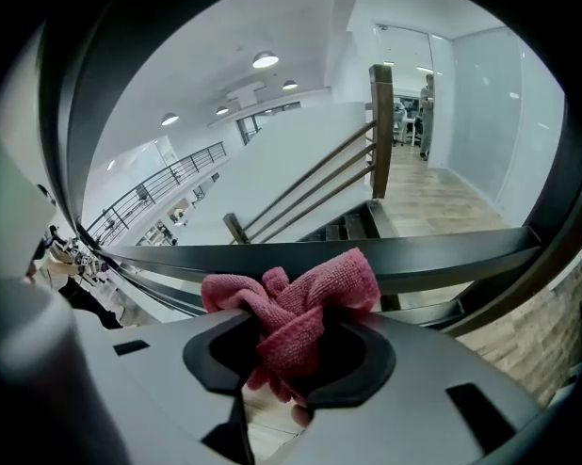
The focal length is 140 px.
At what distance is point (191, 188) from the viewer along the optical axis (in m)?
5.060

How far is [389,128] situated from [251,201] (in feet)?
6.008

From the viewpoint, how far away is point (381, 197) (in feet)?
4.696

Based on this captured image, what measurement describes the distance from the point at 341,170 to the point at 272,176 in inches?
31.69

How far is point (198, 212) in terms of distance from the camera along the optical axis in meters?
2.349

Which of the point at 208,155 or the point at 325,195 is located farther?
the point at 208,155

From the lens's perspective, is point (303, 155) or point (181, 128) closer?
point (303, 155)

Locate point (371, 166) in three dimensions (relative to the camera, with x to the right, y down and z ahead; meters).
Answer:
(0.849, -0.698, 1.302)

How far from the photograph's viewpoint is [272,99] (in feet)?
16.067

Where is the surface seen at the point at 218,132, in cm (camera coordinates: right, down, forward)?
(-394.4, -550.3, 633.2)

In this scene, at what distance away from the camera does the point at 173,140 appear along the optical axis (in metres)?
4.136

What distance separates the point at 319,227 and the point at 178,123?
22.663 ft

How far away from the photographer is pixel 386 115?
872 millimetres

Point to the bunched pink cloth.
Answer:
(301, 296)

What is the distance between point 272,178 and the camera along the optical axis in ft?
5.486

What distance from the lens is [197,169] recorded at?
5433 millimetres

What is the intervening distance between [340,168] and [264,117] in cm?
732.1
